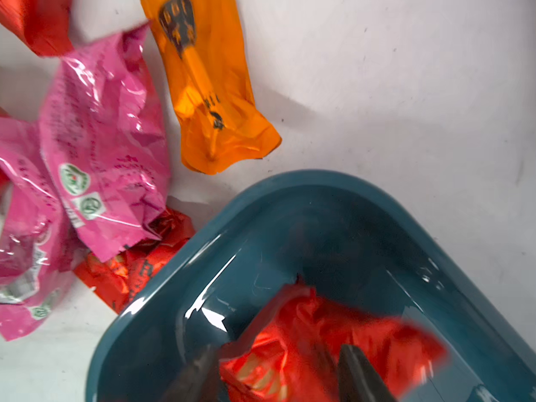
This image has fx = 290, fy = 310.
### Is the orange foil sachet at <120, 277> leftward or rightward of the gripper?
Pretty sure it's left.

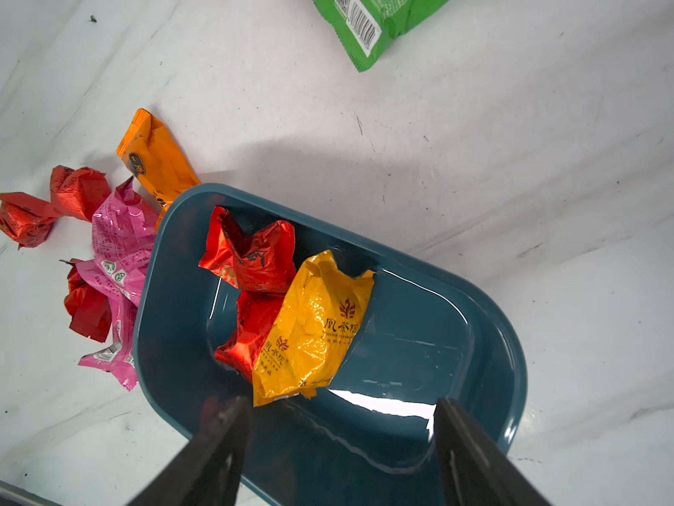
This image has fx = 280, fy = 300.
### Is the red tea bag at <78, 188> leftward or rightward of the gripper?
Pretty sure it's left.

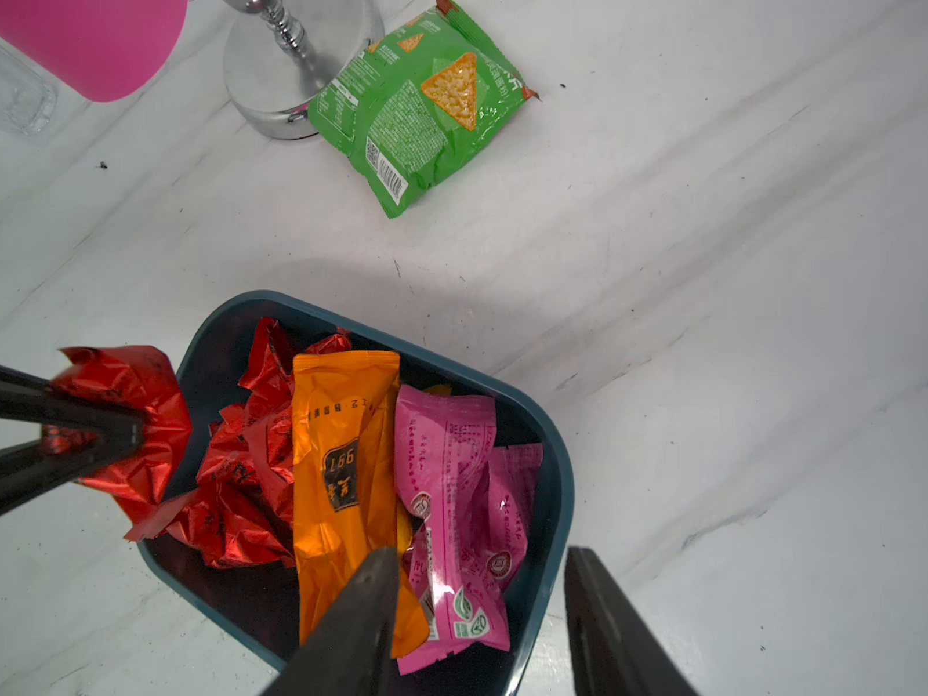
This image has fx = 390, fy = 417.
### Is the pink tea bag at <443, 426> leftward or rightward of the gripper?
Pretty sure it's left.

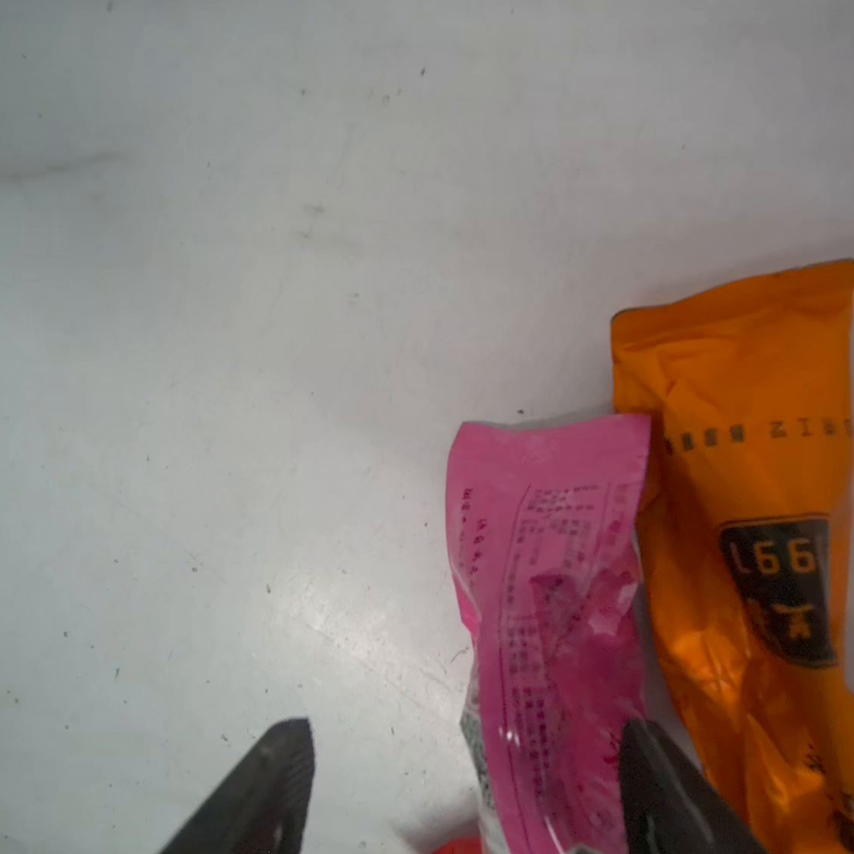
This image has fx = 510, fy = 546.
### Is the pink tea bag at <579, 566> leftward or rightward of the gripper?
Pretty sure it's right.

